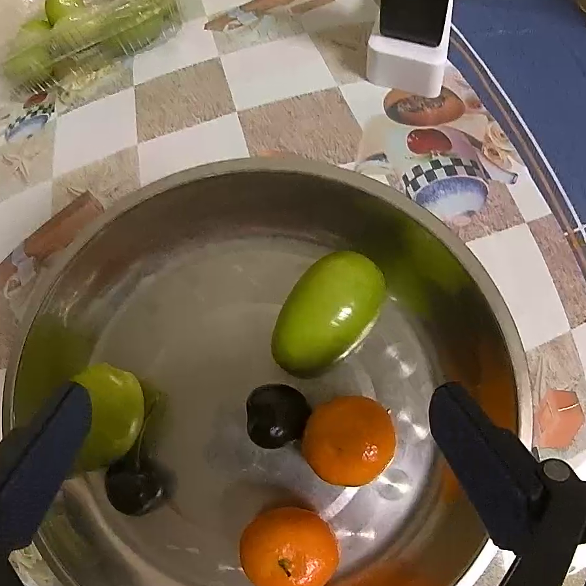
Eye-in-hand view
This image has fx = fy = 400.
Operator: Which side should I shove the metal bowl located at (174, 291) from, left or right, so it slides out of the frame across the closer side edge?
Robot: Right
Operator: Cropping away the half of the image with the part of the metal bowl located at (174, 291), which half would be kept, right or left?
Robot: Right
